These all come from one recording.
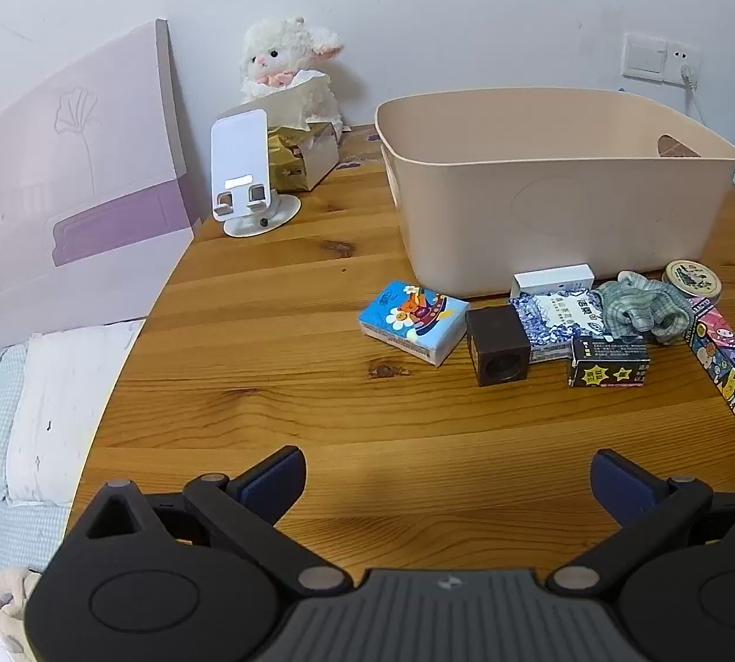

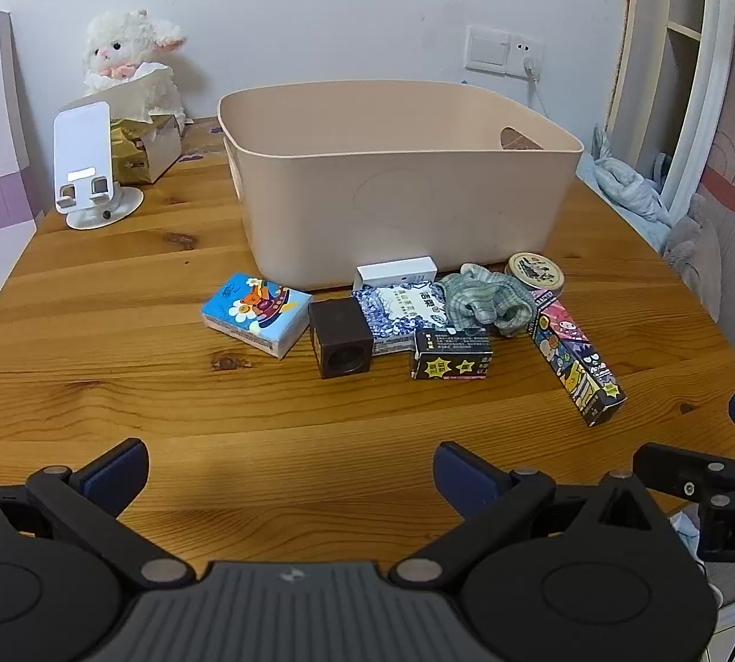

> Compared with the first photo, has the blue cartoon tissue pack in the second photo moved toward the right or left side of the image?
Left.
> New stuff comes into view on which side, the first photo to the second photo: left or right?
Right.
